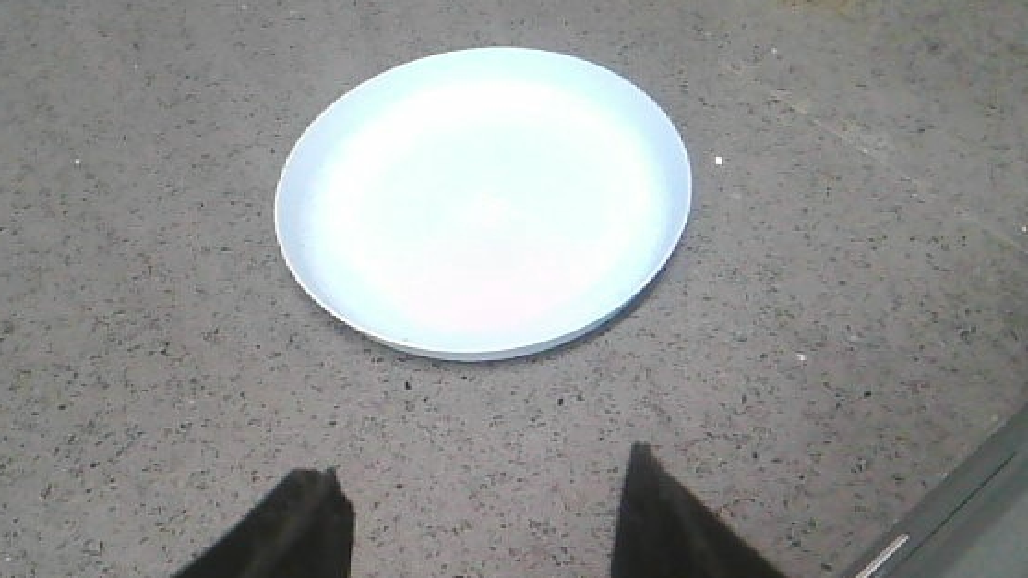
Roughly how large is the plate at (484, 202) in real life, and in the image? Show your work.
True size ≈ 18.0 cm
Edges: (275, 204), (689, 204)
Size in the image = 689 - 275 = 414 px
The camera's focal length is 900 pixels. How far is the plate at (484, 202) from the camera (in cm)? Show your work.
Distance = focal length × true size / size in the image = 900 × 18.0 / 414 = 39.1 cm
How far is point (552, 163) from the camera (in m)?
0.424
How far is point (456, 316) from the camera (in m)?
0.374
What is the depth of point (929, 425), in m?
0.334
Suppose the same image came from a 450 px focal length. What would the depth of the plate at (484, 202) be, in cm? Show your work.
Distance = focal length × true size / size in the image = 450 × 18.0 / 414 = 19.6 cm
